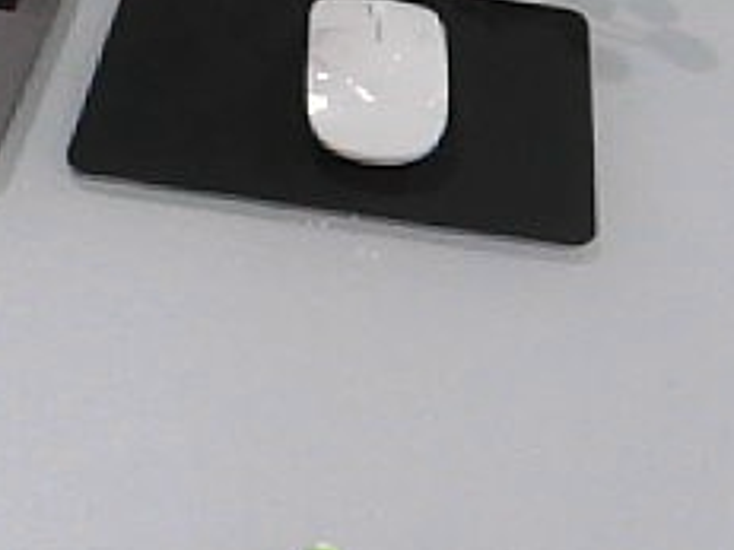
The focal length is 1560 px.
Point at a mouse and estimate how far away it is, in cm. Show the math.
Position in the image: (373, 49)
Edge pixels: (306, 81), (446, 81)
Size in pixels = 446 - 306 = 140 px
Physical size ≈ 5.7 cm
Distance = focal length × physical size / size in pixels = 1560 × 5.7 / 140 = 63.5 cm
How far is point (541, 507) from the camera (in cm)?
50.9
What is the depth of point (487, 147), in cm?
63.9
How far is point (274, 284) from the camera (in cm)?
57.0
